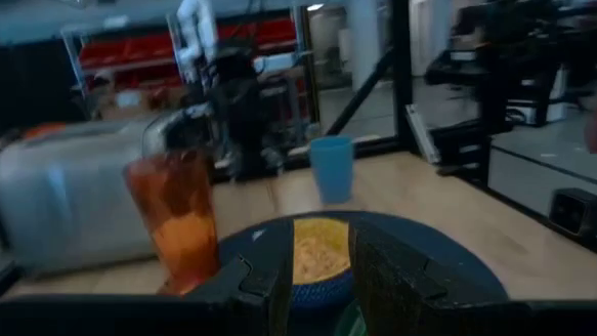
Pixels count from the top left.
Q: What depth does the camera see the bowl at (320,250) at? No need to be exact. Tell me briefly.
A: 36 centimeters from the camera.
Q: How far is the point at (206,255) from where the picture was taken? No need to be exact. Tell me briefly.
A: 39 centimeters or so.
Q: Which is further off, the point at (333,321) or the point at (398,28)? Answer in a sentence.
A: The point at (398,28) is farther.
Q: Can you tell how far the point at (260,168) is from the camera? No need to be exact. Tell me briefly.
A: About 76 centimeters from the camera.
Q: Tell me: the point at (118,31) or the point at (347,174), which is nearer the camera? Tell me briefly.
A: The point at (347,174), I think.
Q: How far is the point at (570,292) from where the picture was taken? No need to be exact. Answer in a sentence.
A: The point at (570,292) sits about 32 centimeters away.
